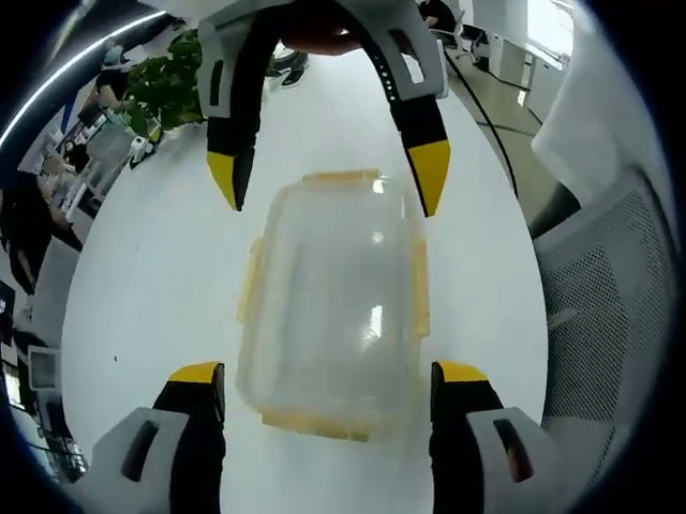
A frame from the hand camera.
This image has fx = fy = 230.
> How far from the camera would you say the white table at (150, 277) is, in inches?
It's about 10.5 in away.
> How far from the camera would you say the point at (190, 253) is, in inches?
It's about 10.5 in away.
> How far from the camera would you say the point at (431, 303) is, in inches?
It's about 7.4 in away.
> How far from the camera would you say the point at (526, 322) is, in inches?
It's about 6.2 in away.
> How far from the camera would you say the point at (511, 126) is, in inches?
It's about 52.6 in away.
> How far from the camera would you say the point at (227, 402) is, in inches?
It's about 7.0 in away.
